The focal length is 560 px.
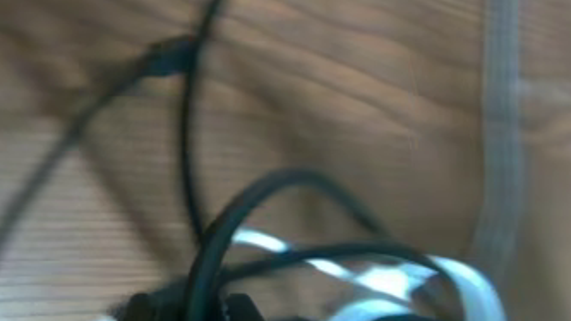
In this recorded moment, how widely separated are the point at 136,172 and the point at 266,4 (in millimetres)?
104

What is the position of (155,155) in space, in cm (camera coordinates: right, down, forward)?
(-5.5, -0.2, 23.1)

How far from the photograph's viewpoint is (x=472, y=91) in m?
0.381

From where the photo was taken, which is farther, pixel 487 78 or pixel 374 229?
pixel 487 78

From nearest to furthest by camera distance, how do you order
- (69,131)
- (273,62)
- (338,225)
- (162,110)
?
(69,131)
(162,110)
(273,62)
(338,225)

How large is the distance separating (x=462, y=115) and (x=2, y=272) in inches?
11.35

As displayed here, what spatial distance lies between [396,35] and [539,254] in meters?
0.217

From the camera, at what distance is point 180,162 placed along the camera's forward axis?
9.43 inches

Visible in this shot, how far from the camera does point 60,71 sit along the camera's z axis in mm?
202

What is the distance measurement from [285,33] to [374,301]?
158mm

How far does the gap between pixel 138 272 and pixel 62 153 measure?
0.197ft

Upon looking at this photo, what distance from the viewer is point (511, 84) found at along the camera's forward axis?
0.411 meters

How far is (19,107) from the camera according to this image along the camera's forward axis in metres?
0.192

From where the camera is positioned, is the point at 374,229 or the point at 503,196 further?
the point at 503,196

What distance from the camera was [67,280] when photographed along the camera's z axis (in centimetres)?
20.9

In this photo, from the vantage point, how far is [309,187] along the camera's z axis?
290 millimetres

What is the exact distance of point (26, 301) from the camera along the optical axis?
199mm

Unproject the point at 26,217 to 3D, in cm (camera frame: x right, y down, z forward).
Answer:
(-9.7, 2.2, 19.7)

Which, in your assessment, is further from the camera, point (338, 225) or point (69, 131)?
point (338, 225)

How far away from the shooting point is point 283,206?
280 millimetres

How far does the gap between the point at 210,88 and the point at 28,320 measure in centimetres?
12.2

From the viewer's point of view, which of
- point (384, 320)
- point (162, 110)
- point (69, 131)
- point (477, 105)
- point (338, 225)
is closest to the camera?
point (69, 131)

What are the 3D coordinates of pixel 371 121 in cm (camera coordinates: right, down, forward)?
(4.5, -2.2, 31.8)
